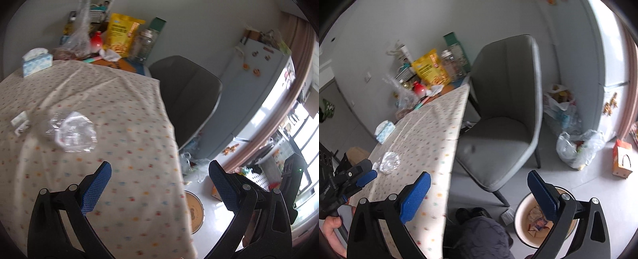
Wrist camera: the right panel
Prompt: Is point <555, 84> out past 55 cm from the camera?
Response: Yes

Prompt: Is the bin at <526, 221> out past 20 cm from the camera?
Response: Yes

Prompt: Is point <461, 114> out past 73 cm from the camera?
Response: No

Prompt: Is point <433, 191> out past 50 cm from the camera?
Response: No

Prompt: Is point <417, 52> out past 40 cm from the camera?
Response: Yes

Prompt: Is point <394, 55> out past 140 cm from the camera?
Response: No

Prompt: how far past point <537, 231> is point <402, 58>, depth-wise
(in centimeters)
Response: Approximately 30.1 cm

